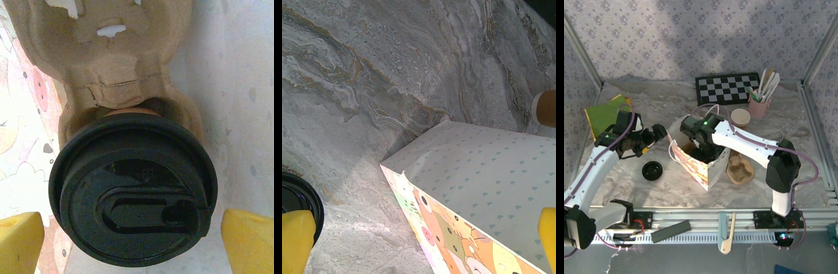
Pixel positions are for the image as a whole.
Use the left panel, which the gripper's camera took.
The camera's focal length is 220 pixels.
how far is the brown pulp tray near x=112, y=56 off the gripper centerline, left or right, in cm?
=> left 1.1
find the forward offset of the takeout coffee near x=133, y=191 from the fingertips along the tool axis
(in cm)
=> 1.0
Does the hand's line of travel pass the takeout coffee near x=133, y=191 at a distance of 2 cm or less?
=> Yes
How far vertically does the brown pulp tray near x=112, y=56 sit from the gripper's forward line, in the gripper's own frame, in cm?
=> up 5.8
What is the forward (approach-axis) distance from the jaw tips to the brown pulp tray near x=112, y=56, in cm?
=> 7.4
